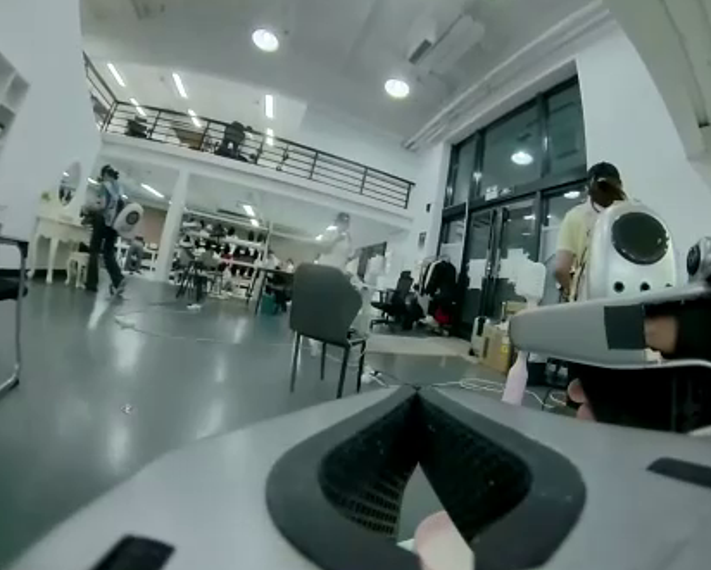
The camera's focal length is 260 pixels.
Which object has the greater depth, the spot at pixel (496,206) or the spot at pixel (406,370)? spot at pixel (496,206)
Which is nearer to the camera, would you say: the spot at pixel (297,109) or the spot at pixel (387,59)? spot at pixel (387,59)
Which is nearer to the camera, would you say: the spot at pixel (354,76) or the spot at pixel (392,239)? spot at pixel (354,76)
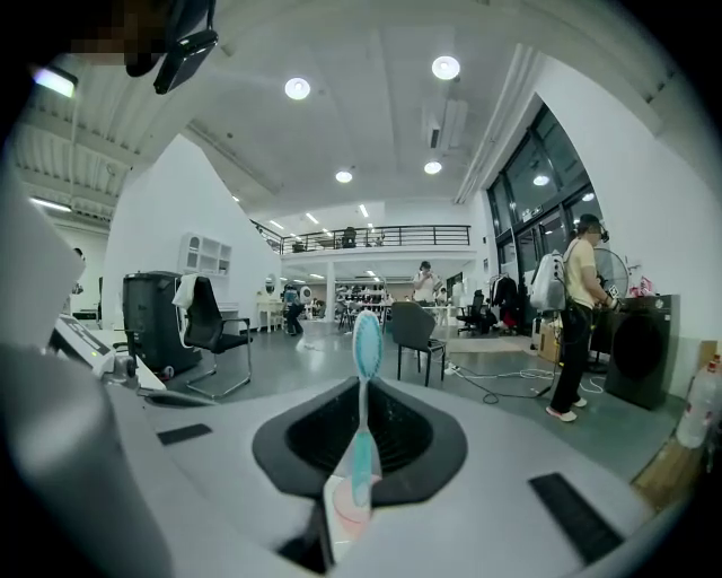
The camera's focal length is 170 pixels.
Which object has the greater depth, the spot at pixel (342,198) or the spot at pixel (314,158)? spot at pixel (342,198)
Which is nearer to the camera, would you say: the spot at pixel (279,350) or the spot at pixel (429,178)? spot at pixel (279,350)
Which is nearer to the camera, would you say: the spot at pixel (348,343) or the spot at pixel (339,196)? spot at pixel (348,343)
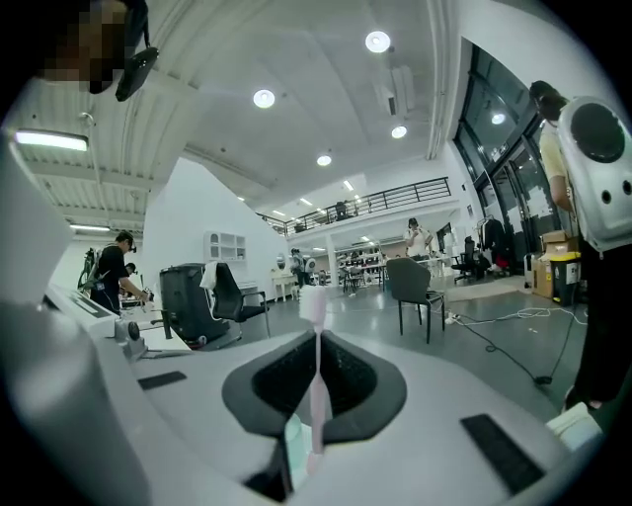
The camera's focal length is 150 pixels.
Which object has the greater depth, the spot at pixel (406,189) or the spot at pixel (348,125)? spot at pixel (406,189)
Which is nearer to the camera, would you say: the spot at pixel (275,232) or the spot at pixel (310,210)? spot at pixel (275,232)
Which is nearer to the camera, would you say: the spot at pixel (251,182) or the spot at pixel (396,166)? spot at pixel (396,166)
